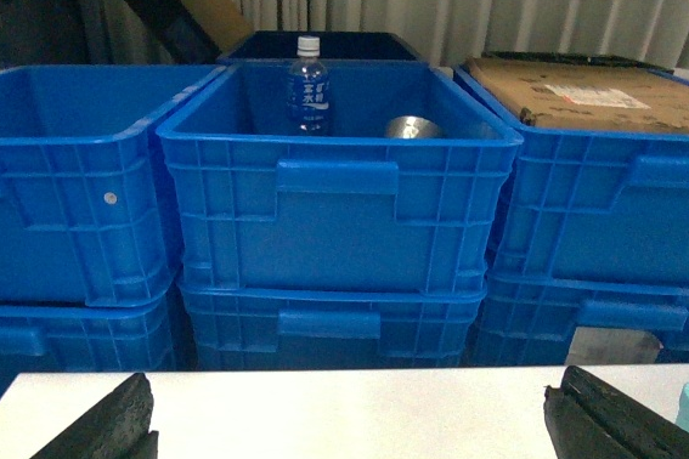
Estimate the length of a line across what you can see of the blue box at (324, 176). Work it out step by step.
Physical size ≈ 29.1 cm
Opposite edges: (171, 172), (503, 181)
Size in the image = sqrt((503 - 171)^2 + (181 - 172)^2) = 332 px
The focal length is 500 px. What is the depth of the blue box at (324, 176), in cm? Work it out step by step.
Depth = focal length * physical size / size in the image = 500 * 29.1 / 332 = 43.8 cm
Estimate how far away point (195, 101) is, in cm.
52.7
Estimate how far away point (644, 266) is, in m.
0.508
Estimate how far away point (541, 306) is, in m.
0.537
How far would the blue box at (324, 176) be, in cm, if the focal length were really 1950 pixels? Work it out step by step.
Depth = focal length * physical size / size in the image = 1950 * 29.1 / 332 = 170.9 cm
